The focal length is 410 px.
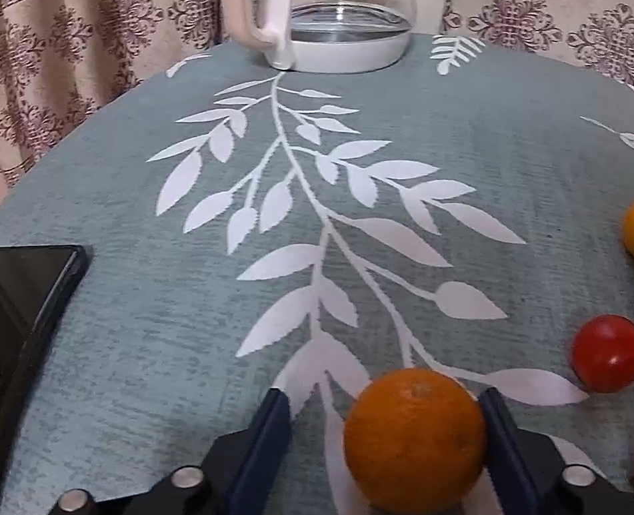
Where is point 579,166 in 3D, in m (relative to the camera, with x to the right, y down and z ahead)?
(0.169, -0.064, 0.225)

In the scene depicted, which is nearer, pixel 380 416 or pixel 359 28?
pixel 380 416

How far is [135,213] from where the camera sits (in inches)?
7.64

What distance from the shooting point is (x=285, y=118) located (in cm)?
26.0

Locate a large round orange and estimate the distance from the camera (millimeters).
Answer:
(414, 439), 85 millimeters

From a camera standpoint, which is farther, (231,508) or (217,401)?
(217,401)

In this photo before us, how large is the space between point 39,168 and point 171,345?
191 millimetres

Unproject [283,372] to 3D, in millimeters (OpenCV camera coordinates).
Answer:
(-12, 38, 134)

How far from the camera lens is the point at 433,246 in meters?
0.175

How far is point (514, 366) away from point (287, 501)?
9.1 cm

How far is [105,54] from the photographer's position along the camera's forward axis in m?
0.548

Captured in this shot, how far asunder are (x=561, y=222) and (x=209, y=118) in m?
0.226

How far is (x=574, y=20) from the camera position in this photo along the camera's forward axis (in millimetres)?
402

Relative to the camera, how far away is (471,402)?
0.093m

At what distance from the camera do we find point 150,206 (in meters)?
0.197

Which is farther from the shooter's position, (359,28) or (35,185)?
(359,28)

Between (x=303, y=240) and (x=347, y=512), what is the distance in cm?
11.3

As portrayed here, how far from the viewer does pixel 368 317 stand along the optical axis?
149 mm
